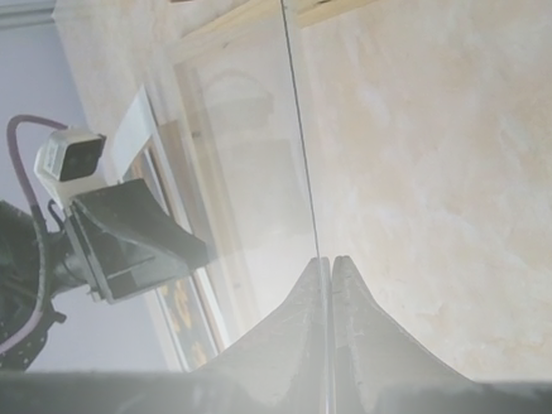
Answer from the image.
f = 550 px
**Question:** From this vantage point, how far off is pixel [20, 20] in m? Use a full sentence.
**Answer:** The camera sees pixel [20, 20] at a depth of 0.969 meters.

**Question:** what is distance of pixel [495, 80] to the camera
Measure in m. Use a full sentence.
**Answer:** Pixel [495, 80] sits 0.185 meters from the camera.

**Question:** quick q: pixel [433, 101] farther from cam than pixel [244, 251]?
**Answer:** nope

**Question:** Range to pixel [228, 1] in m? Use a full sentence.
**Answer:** The distance between the lens and pixel [228, 1] is 0.356 meters.

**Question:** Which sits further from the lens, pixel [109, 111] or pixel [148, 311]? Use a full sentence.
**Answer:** Measured from the camera, the farther of pixel [148, 311] and pixel [109, 111] is pixel [148, 311].

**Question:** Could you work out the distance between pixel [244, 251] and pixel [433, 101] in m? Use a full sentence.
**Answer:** The distance from pixel [244, 251] to pixel [433, 101] is 0.282 meters.

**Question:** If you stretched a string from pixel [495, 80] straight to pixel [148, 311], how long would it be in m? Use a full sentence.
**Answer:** The distance separating pixel [495, 80] and pixel [148, 311] is roughly 0.954 meters.

